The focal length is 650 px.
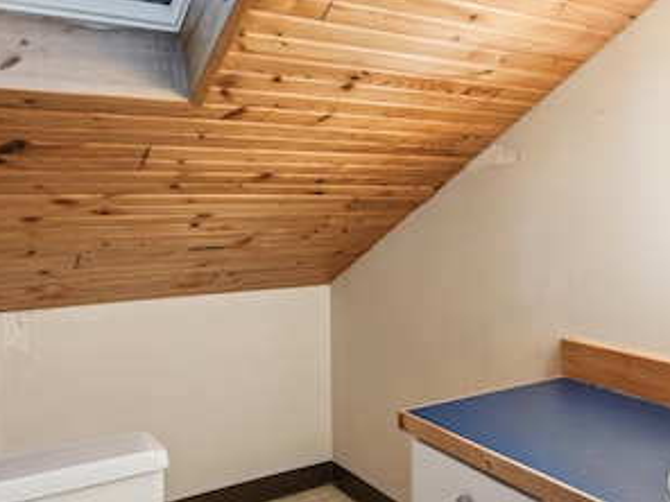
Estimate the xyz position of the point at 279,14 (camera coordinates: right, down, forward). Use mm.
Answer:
(-115, -512, 1396)

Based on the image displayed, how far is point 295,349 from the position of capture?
123 inches

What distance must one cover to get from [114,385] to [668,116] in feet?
7.40

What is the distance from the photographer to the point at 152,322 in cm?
279

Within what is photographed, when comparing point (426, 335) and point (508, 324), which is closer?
point (508, 324)

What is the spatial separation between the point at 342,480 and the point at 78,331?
54.9 inches

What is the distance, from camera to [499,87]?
1.84 meters

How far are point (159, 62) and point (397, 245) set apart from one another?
1.32 m

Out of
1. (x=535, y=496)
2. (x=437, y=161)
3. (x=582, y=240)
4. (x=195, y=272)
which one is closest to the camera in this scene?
(x=535, y=496)

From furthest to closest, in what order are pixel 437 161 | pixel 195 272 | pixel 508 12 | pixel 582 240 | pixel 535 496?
pixel 195 272, pixel 437 161, pixel 582 240, pixel 508 12, pixel 535 496

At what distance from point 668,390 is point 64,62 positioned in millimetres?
1656

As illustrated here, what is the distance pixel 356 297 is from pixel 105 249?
1145mm

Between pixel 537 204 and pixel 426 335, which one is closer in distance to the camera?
pixel 537 204

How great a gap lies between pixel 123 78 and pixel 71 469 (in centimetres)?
89

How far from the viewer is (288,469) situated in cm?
314

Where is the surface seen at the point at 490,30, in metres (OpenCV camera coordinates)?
(0.39, -0.56, 1.58)

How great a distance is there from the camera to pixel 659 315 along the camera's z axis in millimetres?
1646

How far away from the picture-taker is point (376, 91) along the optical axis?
1728mm

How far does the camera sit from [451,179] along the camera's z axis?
2.33 meters

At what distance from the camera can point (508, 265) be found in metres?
2.11

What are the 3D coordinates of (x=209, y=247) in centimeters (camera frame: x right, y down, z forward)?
(-45, -2, 245)

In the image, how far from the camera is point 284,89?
163cm
